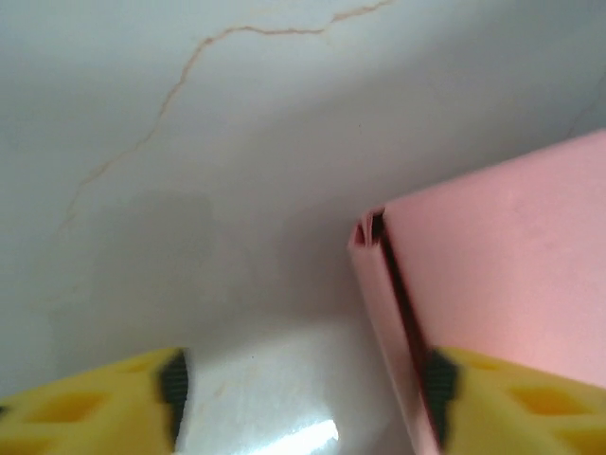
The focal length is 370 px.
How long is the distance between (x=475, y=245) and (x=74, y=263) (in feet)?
0.40

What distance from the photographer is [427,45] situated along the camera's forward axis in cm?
13.7

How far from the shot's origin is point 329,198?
0.405 feet

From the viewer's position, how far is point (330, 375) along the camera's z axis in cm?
12.4

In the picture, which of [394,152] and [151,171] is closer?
[151,171]

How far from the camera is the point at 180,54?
10.6 centimetres

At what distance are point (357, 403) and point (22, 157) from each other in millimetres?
124

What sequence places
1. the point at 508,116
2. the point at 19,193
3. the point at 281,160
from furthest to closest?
the point at 508,116 > the point at 281,160 > the point at 19,193

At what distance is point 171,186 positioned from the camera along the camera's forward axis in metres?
0.11

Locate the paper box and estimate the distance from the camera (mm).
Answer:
(493, 255), 124 mm

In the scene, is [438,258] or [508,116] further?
[508,116]

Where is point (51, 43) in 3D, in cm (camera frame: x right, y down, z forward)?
(-6.5, -4.7, 9.5)

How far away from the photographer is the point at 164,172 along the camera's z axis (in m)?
0.10

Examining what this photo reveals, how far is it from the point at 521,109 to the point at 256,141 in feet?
0.38

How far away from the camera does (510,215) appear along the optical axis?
12.5 cm

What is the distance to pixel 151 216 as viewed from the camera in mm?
104

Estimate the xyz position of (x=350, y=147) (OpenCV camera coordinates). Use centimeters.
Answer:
(1.6, -2.7, 12.6)

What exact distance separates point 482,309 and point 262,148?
3.48 inches
